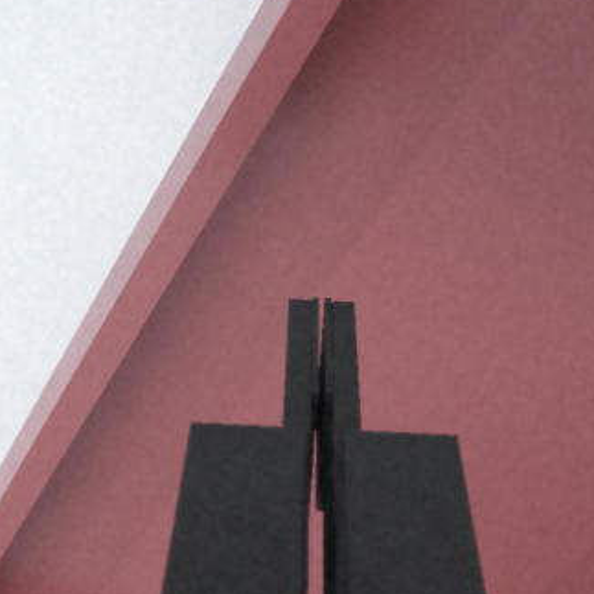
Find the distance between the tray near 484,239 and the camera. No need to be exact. 8 in
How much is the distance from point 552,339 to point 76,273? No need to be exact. 5 in
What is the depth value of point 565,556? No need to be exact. 10 in
